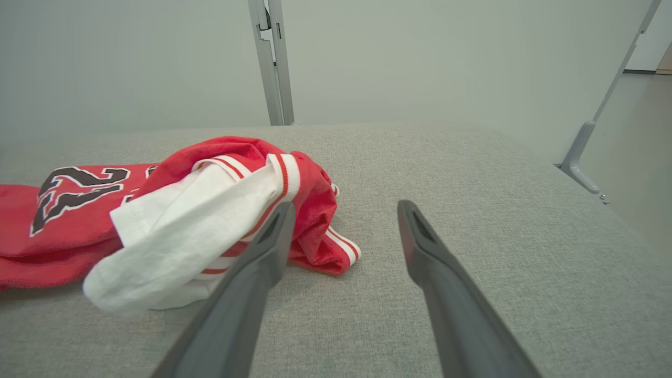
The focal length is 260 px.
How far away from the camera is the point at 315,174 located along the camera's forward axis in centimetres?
16.8

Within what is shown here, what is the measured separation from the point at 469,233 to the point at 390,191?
86 millimetres

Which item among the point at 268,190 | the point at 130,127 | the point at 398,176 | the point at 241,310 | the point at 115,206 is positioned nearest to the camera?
the point at 241,310

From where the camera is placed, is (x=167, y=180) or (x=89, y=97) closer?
(x=167, y=180)

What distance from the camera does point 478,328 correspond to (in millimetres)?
60

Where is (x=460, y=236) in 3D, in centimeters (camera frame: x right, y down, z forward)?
(11.3, 4.5, 23.3)

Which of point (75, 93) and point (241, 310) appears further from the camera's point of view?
point (75, 93)

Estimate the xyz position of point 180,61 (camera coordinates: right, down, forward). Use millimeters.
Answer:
(-409, -332, 673)

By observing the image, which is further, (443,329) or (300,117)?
(300,117)

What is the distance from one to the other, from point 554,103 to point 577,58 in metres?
0.132

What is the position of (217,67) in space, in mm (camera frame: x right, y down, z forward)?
(-317, -320, 687)

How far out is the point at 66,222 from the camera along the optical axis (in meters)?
0.186

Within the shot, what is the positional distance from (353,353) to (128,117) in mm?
912

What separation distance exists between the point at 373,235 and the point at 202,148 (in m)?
0.163

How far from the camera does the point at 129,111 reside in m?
0.740

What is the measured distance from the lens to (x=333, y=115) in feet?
2.574

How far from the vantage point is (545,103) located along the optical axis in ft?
2.526

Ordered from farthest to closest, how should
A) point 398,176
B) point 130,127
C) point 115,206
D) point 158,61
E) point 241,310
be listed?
point 130,127 → point 158,61 → point 398,176 → point 115,206 → point 241,310

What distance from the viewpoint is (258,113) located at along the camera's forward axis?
0.764 m

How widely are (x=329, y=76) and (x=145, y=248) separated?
685 mm

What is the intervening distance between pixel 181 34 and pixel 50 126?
0.535 metres

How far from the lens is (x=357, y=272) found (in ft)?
0.666

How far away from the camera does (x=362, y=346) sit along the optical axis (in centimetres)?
16.4
